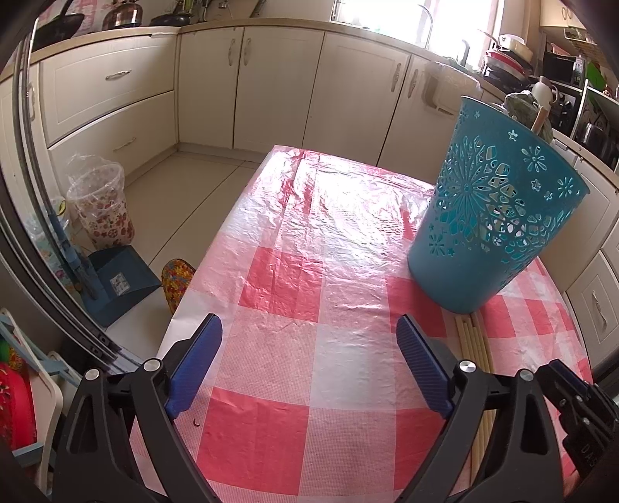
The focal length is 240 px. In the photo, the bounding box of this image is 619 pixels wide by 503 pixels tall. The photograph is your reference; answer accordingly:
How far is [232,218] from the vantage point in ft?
0.65

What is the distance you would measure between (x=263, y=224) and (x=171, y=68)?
1.27 metres

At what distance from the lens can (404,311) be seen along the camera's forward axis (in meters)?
0.17

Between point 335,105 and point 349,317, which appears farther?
point 335,105

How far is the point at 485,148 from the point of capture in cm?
10.7

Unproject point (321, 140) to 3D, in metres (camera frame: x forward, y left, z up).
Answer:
(1.038, -0.064, 0.521)

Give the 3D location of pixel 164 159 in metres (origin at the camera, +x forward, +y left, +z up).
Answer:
(1.101, 0.812, 0.517)

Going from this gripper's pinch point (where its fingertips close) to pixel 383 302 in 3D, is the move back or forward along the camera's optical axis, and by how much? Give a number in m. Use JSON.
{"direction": "forward", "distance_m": 0.047}

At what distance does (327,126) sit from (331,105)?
104mm

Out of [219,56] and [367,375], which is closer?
[367,375]

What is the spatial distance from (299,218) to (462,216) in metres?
0.14

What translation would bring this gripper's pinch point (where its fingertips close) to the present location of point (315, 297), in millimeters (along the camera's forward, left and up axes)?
(38, -6, 2)

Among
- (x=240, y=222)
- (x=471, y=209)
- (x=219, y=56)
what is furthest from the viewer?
(x=219, y=56)

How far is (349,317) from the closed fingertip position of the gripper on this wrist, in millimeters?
45

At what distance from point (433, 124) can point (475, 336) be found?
1026 mm

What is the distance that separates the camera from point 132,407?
0.171 feet

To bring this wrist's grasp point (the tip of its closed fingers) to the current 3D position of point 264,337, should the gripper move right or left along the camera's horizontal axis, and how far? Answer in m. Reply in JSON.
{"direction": "left", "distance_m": 0.027}

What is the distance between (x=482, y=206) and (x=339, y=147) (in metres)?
1.03

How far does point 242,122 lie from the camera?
1030 mm

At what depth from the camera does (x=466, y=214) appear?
0.446ft

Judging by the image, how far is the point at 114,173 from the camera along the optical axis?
551mm

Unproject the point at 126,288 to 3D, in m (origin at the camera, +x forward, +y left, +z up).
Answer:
(0.551, 0.538, -0.109)

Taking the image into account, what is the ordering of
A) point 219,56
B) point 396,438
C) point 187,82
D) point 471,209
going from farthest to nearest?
point 187,82 > point 219,56 > point 471,209 > point 396,438

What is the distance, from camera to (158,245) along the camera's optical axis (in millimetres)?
714

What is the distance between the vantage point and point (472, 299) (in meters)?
0.16

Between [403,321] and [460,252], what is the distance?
0.284 ft

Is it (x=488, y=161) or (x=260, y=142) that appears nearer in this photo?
(x=488, y=161)
